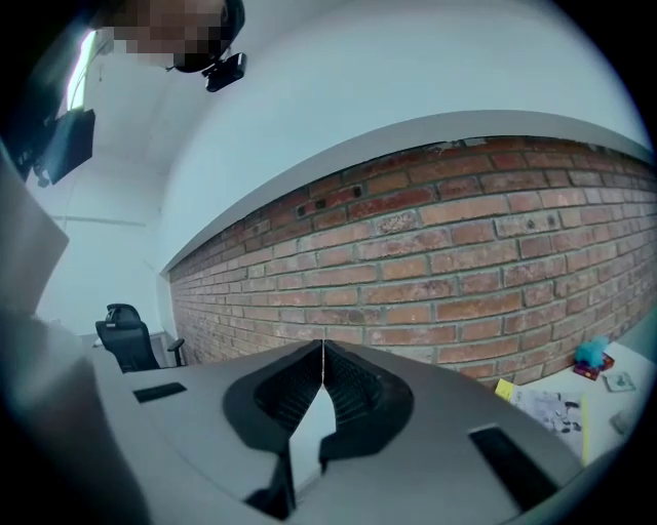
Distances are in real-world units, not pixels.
**Point column 322, row 148 from point column 231, row 205, distance? Answer in a sentence.**
Between point column 322, row 148 and point column 231, row 205, the distance is 36.5 cm.

**Which one is closer to the lens, point column 186, row 279 or point column 231, row 205, in this image? Answer in a sentence.**
Of point column 186, row 279 and point column 231, row 205, the one in front from the camera's view is point column 231, row 205.

**Are the camera and point column 320, row 322 separated by more than 20 cm? True or false?**
True

**Tell me how far into the scene point column 322, row 148 sits, measured from the camera. Answer in a sentence.**
The camera is separated from point column 322, row 148 by 29.9 cm.

**How far away from the viewer does point column 304, row 264 sit? Answer in a sentence.**
As far as I can tell, point column 304, row 264 is 49.7 cm from the camera.

